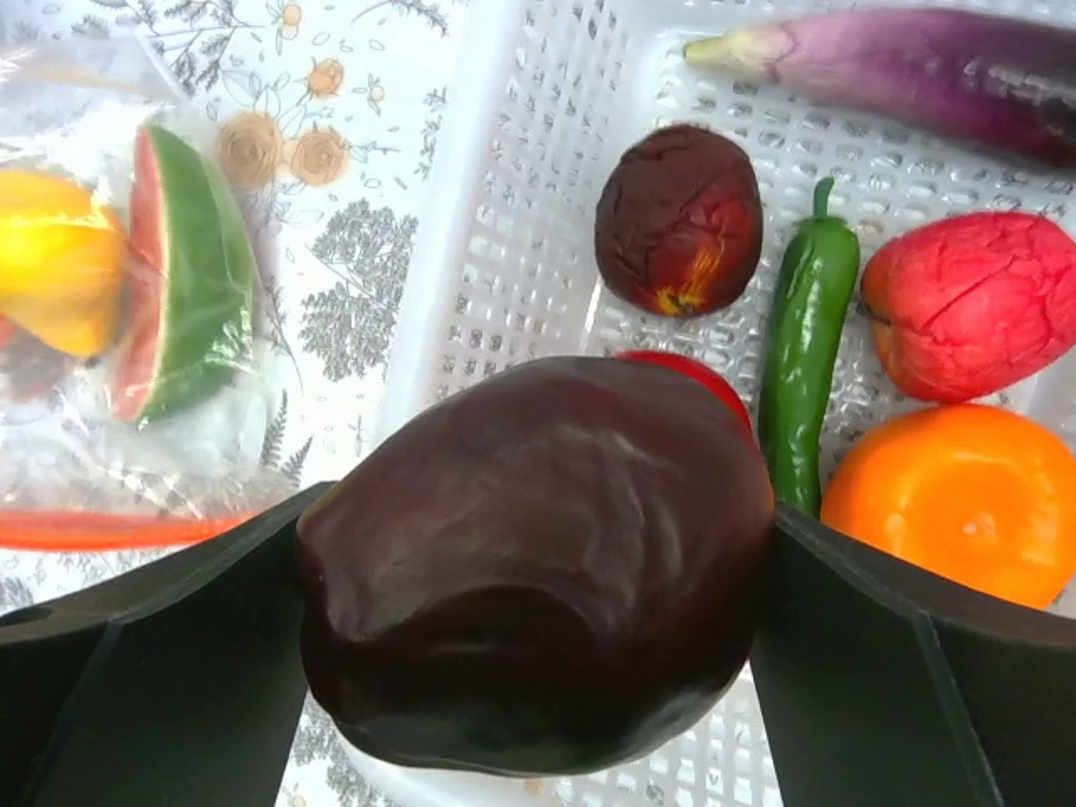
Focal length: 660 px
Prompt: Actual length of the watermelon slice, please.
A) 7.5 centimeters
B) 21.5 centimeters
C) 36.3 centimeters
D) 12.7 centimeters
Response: D) 12.7 centimeters

